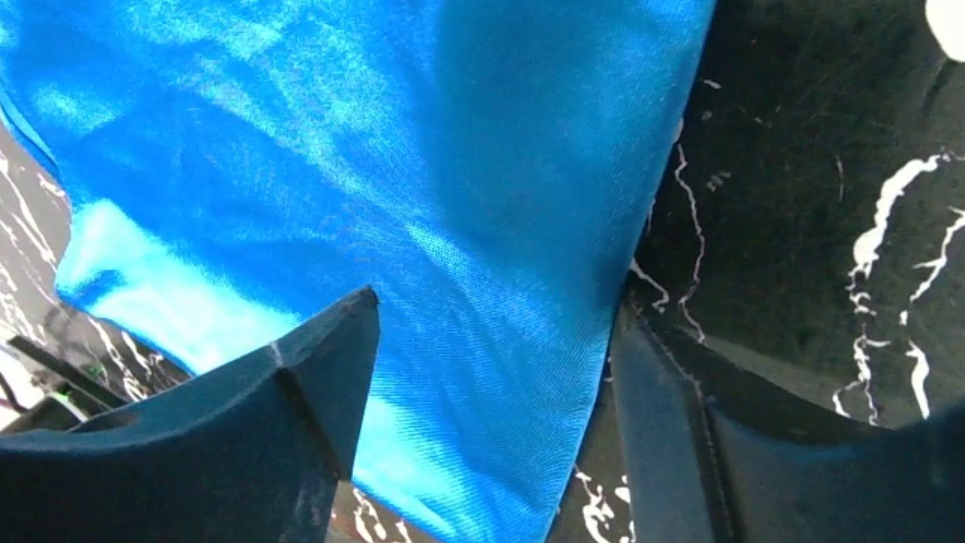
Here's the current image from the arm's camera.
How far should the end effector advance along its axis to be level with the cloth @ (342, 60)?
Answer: 1.8 inches.
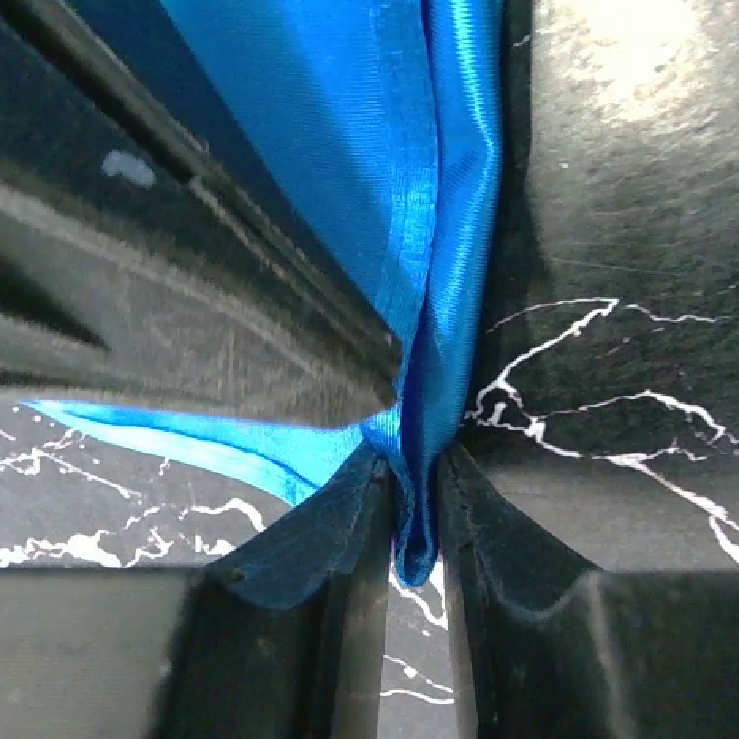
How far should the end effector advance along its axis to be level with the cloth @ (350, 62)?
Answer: 1.4 inches.
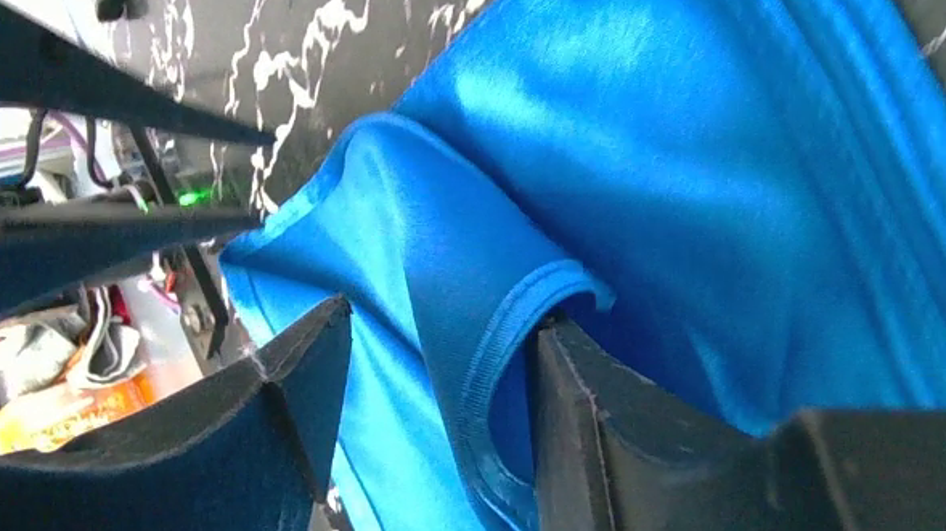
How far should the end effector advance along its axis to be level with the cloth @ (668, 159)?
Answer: 0.7 inches.
